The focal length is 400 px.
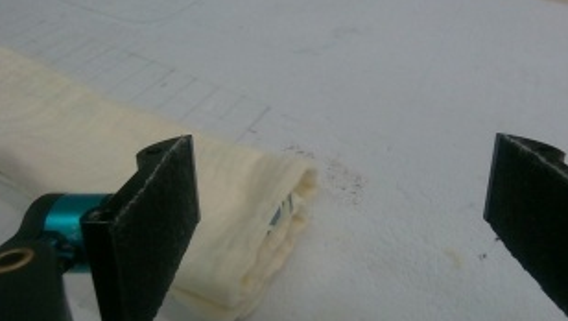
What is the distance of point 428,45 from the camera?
29.8 centimetres

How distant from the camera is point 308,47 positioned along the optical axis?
11.65 inches

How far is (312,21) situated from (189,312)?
9.60 inches

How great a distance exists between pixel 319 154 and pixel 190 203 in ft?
0.412

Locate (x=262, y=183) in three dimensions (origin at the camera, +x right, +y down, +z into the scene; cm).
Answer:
(-0.9, 1.0, 18.1)

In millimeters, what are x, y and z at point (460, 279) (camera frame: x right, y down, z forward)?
(75, 51, 170)

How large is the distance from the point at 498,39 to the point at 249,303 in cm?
27.8

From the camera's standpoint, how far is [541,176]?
0.264 feet

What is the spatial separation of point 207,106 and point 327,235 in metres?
0.115

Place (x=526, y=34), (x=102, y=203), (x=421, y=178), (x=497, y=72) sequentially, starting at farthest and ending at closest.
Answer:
(x=526, y=34) → (x=497, y=72) → (x=421, y=178) → (x=102, y=203)

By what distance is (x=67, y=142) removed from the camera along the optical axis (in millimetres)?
199

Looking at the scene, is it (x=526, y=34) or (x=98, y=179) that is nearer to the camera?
(x=98, y=179)

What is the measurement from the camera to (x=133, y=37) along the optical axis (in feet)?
1.004

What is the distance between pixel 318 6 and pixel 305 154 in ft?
0.584

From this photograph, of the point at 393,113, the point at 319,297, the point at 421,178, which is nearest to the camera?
the point at 319,297

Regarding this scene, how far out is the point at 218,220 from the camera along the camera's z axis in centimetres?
17.5

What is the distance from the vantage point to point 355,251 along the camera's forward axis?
0.180 metres

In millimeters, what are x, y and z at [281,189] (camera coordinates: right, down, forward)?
(-1, 12, 170)

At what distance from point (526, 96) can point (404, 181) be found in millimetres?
120

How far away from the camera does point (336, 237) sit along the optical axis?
0.608 feet

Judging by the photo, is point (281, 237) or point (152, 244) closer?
point (152, 244)

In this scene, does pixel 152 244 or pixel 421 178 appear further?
pixel 421 178

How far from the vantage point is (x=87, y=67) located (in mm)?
279
